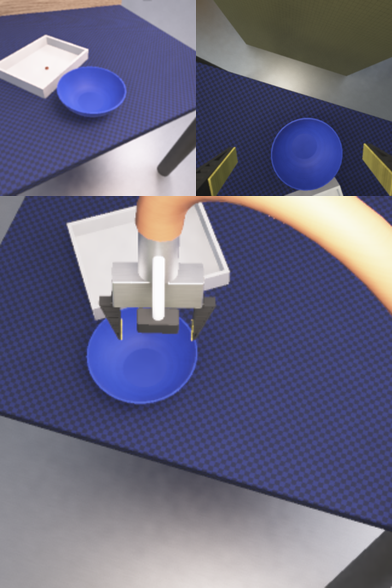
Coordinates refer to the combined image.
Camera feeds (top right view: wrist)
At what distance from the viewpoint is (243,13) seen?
27.60 inches

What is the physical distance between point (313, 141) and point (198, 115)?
0.363m

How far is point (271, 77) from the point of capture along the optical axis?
1184 millimetres

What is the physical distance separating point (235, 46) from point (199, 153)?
1050 millimetres

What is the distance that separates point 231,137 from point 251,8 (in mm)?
621

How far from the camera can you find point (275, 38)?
0.891 metres

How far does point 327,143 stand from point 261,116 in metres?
0.219

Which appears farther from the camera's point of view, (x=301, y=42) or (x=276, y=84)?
(x=276, y=84)

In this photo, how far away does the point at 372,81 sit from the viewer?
1227mm

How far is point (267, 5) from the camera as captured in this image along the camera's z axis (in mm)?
578

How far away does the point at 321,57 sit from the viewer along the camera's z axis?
38.28 inches

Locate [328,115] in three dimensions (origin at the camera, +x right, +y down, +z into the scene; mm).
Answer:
(111, 57, 407)

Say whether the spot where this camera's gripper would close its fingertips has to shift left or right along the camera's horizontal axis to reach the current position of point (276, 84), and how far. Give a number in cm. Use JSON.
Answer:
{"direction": "left", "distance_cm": 16.8}

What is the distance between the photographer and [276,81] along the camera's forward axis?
1186 millimetres

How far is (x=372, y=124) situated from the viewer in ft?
1.353

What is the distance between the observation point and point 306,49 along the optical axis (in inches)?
35.49

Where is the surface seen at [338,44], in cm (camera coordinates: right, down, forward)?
(25.2, -30.5, 72.0)

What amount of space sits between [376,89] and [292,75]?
0.832 meters

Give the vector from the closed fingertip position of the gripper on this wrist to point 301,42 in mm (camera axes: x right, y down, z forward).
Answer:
(48, -403, 725)

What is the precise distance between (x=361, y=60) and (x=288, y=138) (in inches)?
28.48

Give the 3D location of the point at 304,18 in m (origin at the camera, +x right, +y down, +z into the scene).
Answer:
(0.049, -0.371, 0.587)
